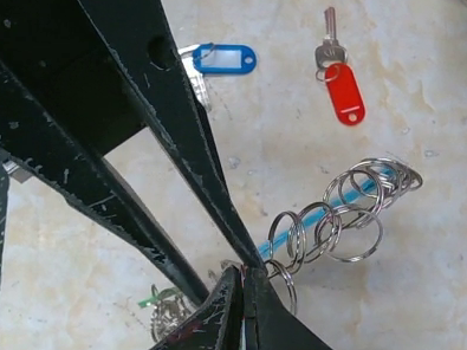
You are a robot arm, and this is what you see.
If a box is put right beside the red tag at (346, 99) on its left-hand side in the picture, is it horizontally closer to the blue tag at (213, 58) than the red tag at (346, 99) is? Yes.
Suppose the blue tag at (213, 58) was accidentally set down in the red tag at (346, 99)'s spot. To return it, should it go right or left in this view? Left.
